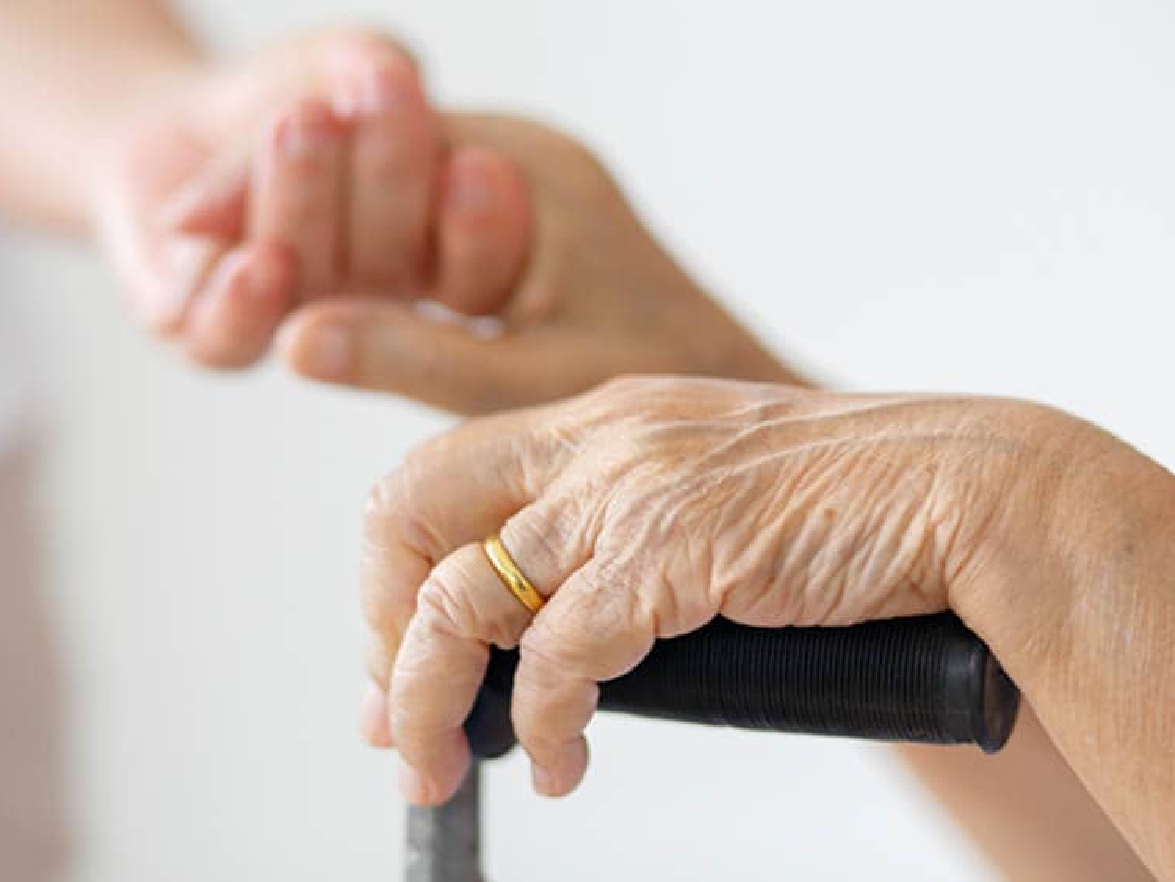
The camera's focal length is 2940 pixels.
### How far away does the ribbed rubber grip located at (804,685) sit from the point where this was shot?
~26 inches

